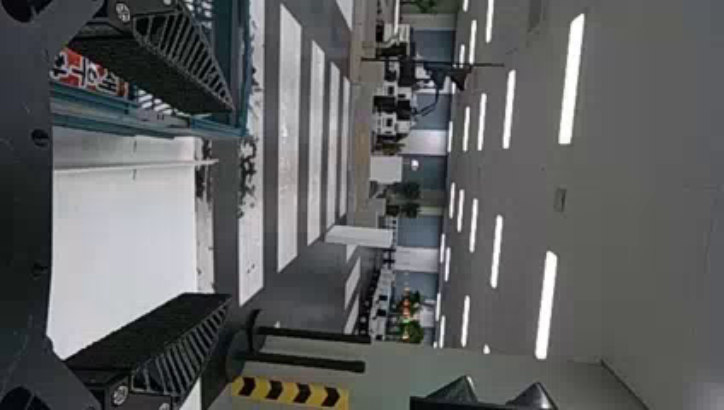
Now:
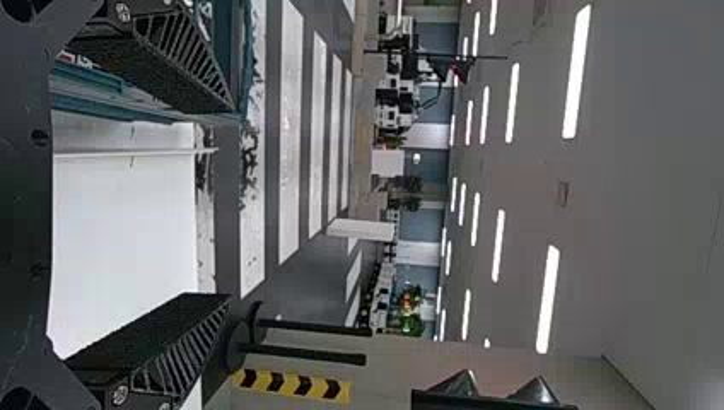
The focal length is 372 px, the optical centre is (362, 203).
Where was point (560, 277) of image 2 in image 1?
[559, 283]
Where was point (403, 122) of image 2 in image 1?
[401, 128]
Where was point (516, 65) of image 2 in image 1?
[512, 72]
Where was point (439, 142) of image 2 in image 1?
[437, 149]
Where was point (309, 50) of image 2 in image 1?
[308, 57]
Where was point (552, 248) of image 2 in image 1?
[550, 254]
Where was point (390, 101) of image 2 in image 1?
[388, 108]
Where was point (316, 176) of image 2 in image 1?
[315, 183]
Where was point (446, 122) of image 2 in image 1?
[444, 128]
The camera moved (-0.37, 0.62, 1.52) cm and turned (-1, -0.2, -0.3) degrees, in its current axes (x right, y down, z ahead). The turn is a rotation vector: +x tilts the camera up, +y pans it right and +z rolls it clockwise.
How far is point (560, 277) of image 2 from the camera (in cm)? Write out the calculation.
Same point in image 1: (559, 283)
Lens distortion: small
Without the rotation = (559, 283) rotated by (1, 0.2, 0.3) degrees = (560, 277)
Shift in x = 560 − 560 = 0 px, too small to triangulate
Estimated depth ≈ 377.1 cm
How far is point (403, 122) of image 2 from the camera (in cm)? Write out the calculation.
Same point in image 1: (401, 128)
Lens distortion: small
Without the rotation = (401, 128) rotated by (1, 0.2, 0.3) degrees = (403, 121)
Shift in y = 121 − 122 = -1 px, too small to triangulate
Estimated depth ≈ 970.6 cm
